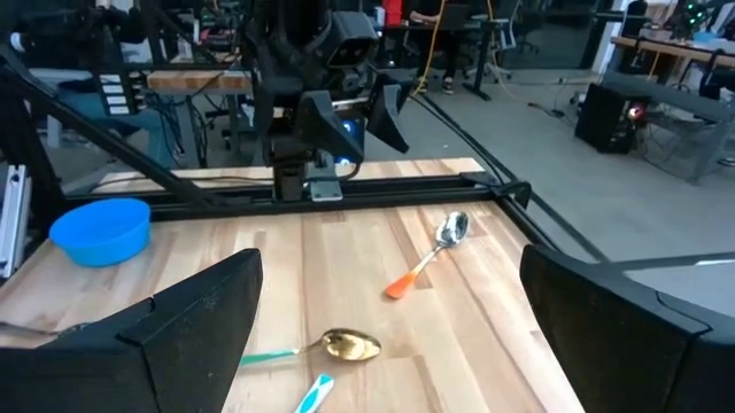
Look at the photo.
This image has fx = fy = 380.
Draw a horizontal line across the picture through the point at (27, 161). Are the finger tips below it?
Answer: Yes
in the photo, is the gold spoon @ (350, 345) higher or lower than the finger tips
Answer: Lower
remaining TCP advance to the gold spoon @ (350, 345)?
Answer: 8.8 in
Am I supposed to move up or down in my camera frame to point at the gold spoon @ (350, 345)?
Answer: Down
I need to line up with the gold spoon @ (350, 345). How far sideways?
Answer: Left 1.1 in
